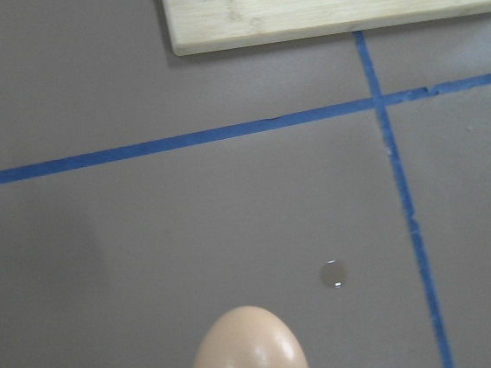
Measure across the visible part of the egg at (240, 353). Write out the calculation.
Real span ~ 4.2 cm
Opposite edges: (197, 353), (303, 353)
Span in the image = 303 - 197 = 106 px
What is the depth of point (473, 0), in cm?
37.2
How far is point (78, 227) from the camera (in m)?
0.301
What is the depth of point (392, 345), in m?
0.324
